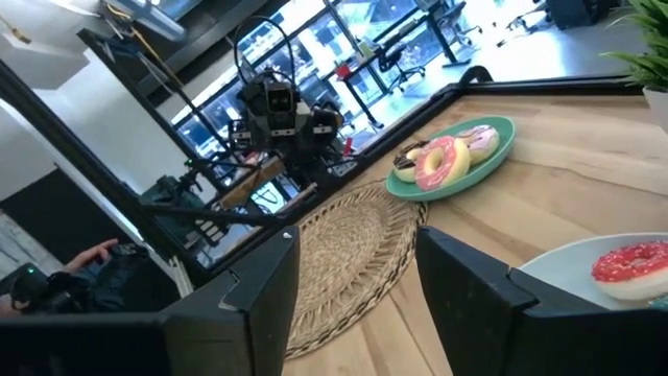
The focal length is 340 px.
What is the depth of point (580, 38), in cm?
252.9
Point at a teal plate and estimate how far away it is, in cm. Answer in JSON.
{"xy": [425, 196], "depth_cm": 45.7}
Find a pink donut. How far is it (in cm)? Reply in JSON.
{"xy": [444, 160], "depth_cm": 46.2}
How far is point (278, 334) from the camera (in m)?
0.079
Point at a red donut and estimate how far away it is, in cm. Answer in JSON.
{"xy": [629, 272], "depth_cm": 20.7}
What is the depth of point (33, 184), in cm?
259.5
